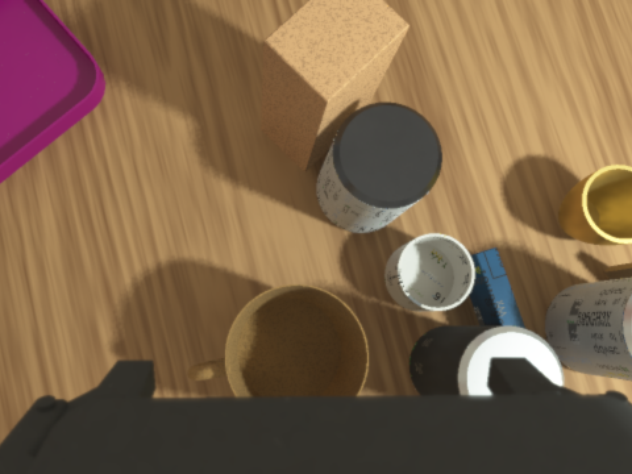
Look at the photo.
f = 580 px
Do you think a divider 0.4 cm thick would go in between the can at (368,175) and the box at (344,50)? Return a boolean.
True
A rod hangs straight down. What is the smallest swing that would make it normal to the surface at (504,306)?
0 deg
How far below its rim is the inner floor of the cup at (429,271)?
3.9 cm
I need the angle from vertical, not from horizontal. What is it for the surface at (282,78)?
0 deg
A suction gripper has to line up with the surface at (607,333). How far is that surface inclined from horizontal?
90 deg
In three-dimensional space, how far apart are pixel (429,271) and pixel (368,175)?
13.6 cm
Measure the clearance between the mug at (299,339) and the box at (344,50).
10.1 cm
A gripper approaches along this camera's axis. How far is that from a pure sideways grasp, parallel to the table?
79 deg
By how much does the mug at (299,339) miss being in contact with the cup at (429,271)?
4.9 cm
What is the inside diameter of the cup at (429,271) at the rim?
5.4 cm
